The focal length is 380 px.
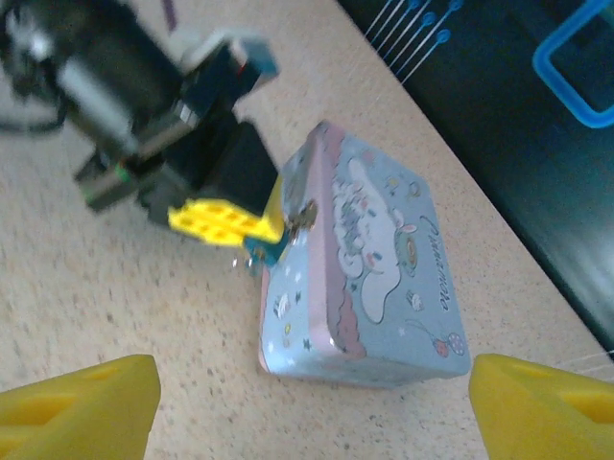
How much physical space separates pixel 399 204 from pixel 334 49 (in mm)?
358

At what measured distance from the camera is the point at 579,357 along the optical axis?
462 millimetres

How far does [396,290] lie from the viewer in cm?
24.6

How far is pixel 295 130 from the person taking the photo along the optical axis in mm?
409

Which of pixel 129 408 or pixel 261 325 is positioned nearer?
pixel 129 408

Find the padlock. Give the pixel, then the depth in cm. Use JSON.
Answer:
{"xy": [271, 249], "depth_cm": 23.7}

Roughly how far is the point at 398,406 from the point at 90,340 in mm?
229

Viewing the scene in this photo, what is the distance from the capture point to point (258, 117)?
0.39 m

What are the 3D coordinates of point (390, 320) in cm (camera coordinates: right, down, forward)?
(5.0, 5.3, 23.0)

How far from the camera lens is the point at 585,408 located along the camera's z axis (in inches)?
2.83

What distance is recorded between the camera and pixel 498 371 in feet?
0.27

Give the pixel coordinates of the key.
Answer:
(249, 259)

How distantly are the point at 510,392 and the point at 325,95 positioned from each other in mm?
450

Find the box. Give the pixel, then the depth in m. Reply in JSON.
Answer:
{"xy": [373, 278], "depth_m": 0.239}

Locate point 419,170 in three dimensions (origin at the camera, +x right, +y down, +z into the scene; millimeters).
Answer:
(147, -85, 497)

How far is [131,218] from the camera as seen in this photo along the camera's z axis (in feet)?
0.88

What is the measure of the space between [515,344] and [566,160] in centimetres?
25.9

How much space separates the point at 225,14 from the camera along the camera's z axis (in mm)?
457

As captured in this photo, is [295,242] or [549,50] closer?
[295,242]

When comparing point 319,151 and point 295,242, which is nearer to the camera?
point 295,242
